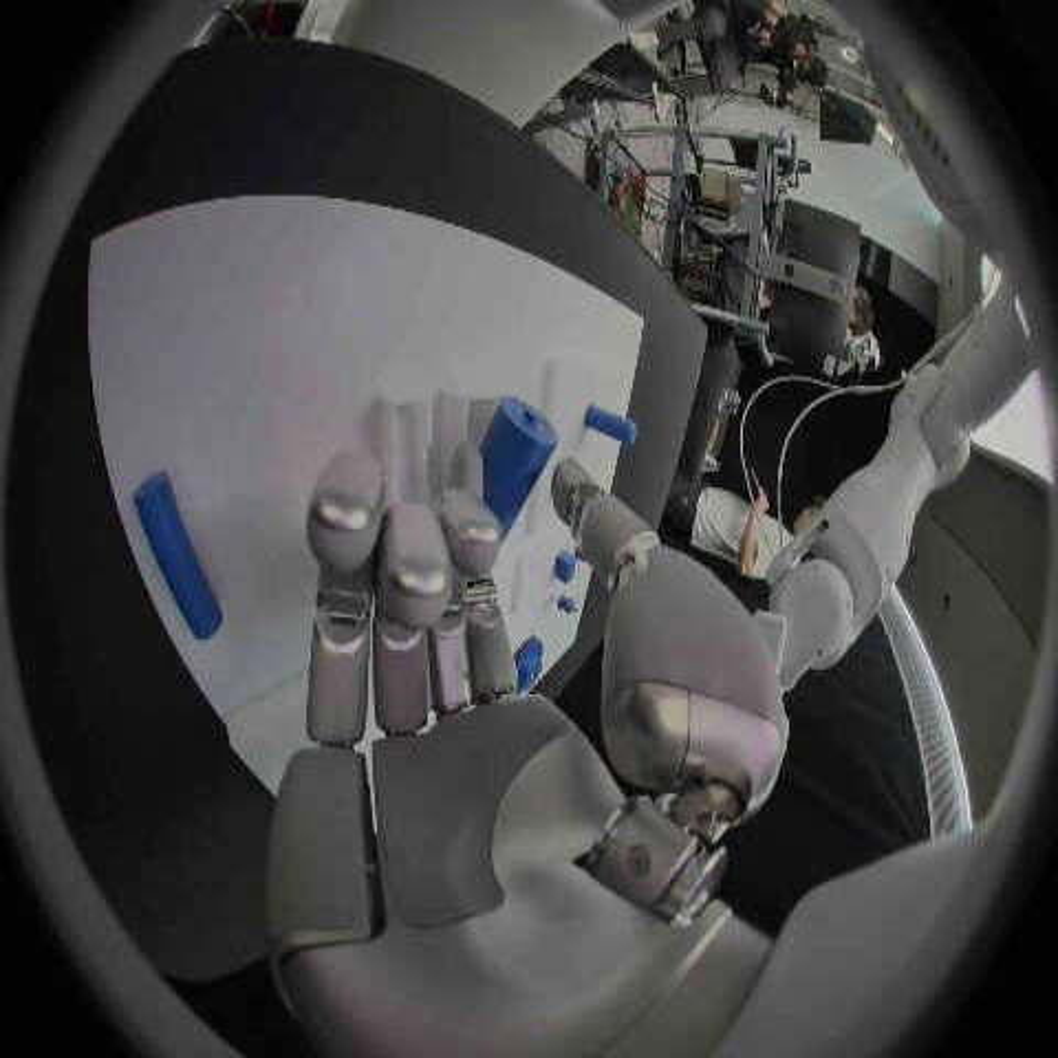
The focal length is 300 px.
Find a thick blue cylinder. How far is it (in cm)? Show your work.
Location: (519, 452)
Opposite edges: (478, 447), (538, 477)
Size in pixels = √((538 − 478)² + (477 − 447)²) = 67 px
True size ≈ 3.2 cm
Depth = focal length × true size / size in pixels = 300 × 3.2 / 67 = 14.3 cm
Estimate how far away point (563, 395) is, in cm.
20.2
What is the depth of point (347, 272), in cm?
8.2
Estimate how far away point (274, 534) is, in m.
0.09
